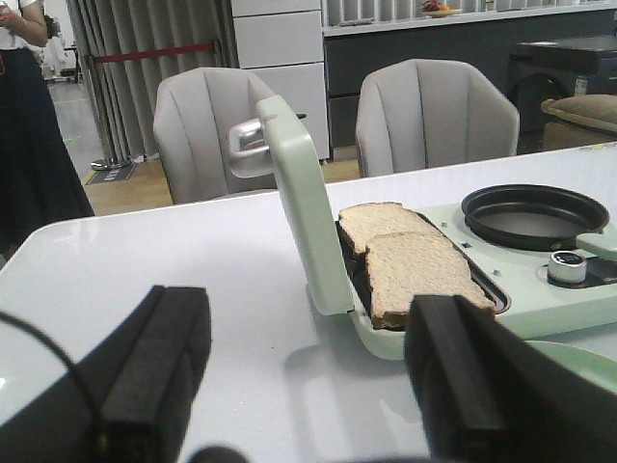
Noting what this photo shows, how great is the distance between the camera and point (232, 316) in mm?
566

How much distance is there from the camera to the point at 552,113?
1828mm

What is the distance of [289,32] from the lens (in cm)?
316.7

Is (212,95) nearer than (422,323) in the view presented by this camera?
No

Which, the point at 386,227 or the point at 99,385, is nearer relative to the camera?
the point at 99,385

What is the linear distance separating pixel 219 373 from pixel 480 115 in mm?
1188

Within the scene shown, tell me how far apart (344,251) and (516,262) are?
7.52 inches

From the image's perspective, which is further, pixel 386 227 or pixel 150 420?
pixel 386 227

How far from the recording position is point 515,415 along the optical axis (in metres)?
0.079

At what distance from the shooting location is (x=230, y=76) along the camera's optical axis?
175.1 centimetres

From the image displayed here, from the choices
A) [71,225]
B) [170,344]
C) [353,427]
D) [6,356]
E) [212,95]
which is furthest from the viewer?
[212,95]

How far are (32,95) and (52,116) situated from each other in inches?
4.96

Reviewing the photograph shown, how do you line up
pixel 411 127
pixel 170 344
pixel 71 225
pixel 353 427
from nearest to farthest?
pixel 170 344
pixel 353 427
pixel 71 225
pixel 411 127

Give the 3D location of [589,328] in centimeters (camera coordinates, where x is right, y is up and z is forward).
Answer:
(28.8, -12.2, 49.0)

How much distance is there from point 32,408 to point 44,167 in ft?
7.193

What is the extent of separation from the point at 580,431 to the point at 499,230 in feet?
1.675

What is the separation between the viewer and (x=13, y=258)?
765 mm

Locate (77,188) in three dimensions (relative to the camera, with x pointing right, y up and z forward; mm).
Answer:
(-1041, 96, 2140)

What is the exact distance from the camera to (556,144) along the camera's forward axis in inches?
71.91

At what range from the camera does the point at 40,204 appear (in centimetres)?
201.8

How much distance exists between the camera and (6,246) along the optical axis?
1.998 meters

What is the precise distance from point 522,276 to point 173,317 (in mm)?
462

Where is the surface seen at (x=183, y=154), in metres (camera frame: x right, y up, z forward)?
(-0.439, 0.193, 1.656)
